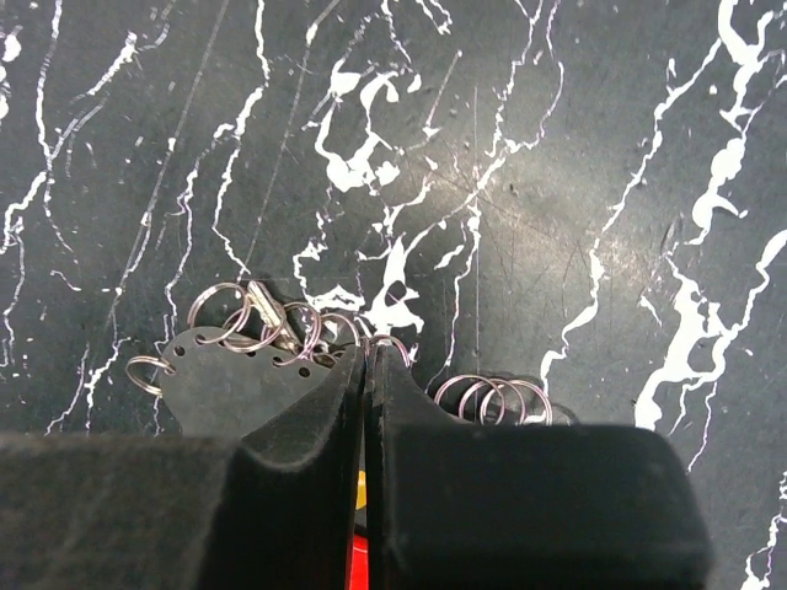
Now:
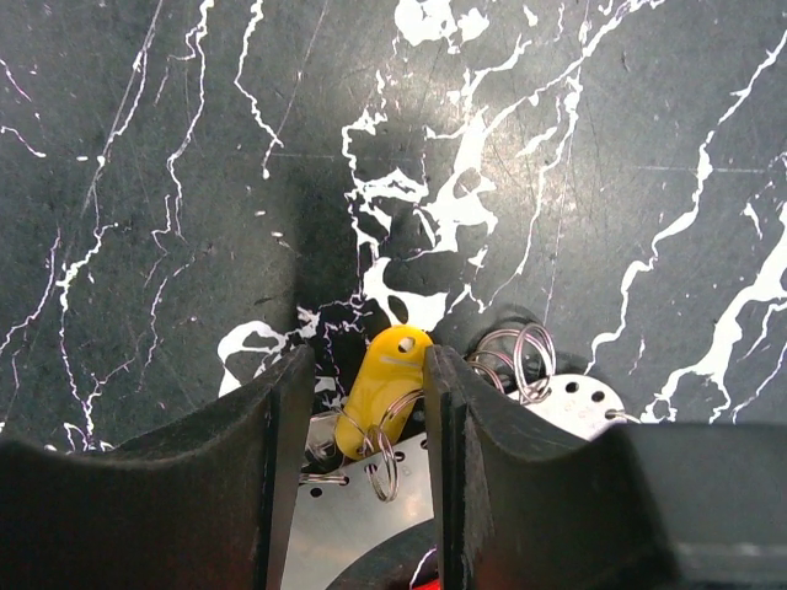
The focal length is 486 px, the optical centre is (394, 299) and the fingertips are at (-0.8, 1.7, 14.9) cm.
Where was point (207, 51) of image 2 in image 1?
[193, 208]
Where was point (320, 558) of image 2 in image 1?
out of view
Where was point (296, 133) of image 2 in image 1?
[259, 262]
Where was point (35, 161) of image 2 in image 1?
[73, 294]
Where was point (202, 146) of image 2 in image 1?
[190, 277]
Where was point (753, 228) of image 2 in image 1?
[651, 317]
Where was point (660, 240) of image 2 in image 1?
[569, 331]
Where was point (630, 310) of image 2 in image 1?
[551, 394]
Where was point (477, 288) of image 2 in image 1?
[413, 379]
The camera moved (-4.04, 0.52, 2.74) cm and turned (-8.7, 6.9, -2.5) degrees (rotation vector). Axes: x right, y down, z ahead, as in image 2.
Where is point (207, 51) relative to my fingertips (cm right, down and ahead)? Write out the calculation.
Same point in image 1: (193, 208)
Lens distortion: small
Without the rotation = (193, 208) rotated by (8.7, -6.9, 2.5) degrees = (116, 109)
Disparity in x = 116 − 207 = -91 px
Pixels from centre = 116 − 394 = -278 px
Depth = (focal length × move right − pixels from centre × move ahead) / disparity = (486 × (-4.04) − (-278) × 2.74) / (-91) = (-1963.44 − (-761.72)) / (-91) = -1201.72 / (-91) = 13.2 cm
Right of the camera = (x − centre x) × depth / focal length = (207 − 394) × 13.2 / 486 = -5.1 cm
Down from the camera = (y − centre y) × depth / focal length = (51 − 299) × 13.2 / 486 = -6.7 cm
Offset = (right, down, depth) − fingertips = (-5.1, -6.7, 13.2) − (-0.8, 1.7, 14.9) = (-4.3, -8.4, -1.7) cm
Would the fingertips close on that exact spot? no
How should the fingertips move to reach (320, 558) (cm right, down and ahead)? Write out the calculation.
Same point in image 1: out of view, so can't triangulate
Depth ≈ 16.7 cm
Right of the camera = (x − centre x) × depth / focal length = (320 − 394) × 16.7 / 486 = -2.5 cm
Down from the camera = (y − centre y) × depth / focal length = (558 − 299) × 16.7 / 486 = 8.9 cm
Offset = (right, down, depth) − fingertips = (-2.5, 8.9, 16.7) − (-0.8, 1.7, 14.9) = (-1.7, 7.2, 1.8) cm
Would the fingertips close on that exact spot? no
